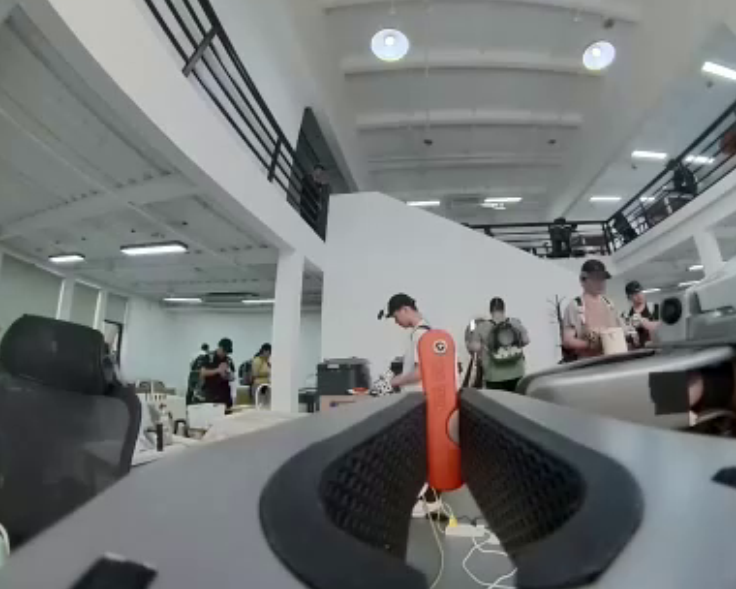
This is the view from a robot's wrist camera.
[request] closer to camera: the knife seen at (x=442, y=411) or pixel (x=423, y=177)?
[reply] The knife seen at (x=442, y=411)
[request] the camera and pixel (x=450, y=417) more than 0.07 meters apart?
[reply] Yep
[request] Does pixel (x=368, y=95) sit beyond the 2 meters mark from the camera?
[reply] Yep
